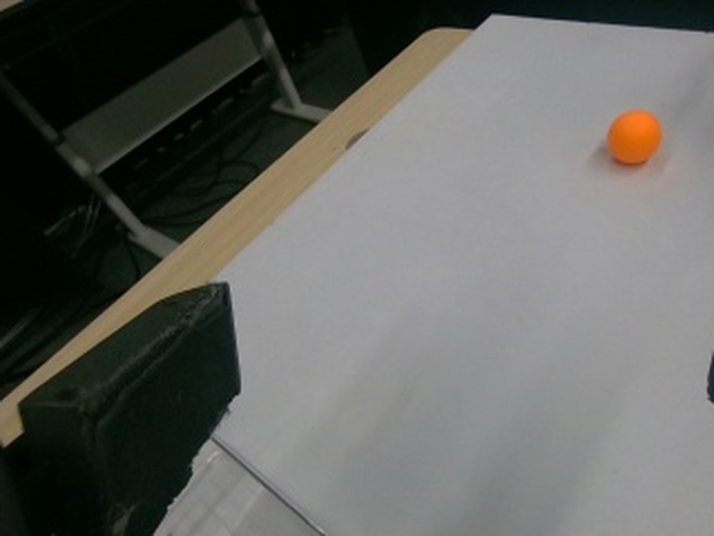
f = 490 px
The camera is 0.27 m above the table.
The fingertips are 0.18 m off the table.
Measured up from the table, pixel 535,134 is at 0.00 m.
